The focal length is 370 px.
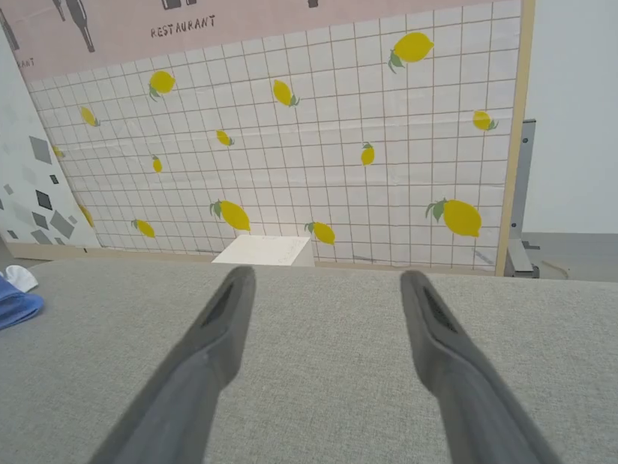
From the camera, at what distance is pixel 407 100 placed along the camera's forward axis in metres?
0.750

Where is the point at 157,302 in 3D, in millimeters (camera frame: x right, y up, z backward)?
(-162, -76, -392)

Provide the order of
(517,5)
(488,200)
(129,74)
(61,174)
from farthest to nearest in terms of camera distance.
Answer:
(61,174) → (129,74) → (488,200) → (517,5)

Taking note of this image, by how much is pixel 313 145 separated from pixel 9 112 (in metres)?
0.984

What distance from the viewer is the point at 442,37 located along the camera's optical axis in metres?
0.683

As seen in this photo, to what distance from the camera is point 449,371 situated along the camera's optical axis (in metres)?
0.074

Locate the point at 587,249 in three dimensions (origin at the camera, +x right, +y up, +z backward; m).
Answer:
(0.715, -0.045, -0.919)

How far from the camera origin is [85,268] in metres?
0.519

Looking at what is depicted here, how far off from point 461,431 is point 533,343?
24.5 centimetres

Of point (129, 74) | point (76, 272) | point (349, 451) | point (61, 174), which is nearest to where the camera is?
point (349, 451)

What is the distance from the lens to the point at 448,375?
0.074 metres

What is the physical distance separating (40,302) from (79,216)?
96.6 cm

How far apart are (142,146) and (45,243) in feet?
2.350

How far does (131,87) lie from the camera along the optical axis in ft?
3.109

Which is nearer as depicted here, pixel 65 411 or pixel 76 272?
pixel 65 411

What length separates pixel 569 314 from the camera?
29.2cm

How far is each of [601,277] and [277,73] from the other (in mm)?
912

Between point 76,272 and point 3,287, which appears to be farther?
point 76,272

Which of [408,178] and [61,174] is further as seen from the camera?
[61,174]

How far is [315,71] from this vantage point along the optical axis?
0.786m

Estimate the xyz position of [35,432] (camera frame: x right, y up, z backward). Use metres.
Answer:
(-0.197, -0.144, -0.255)

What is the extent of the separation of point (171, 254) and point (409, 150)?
811 mm

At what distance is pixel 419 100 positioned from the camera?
0.743 meters
